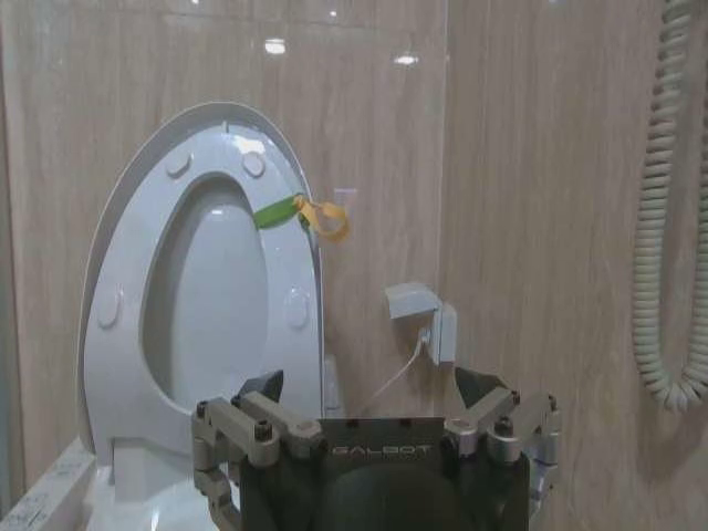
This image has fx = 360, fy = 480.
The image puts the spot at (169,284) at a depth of 0.611 meters.
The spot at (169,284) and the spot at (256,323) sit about 0.155 meters from each other.
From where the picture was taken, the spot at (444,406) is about 0.876 meters away.
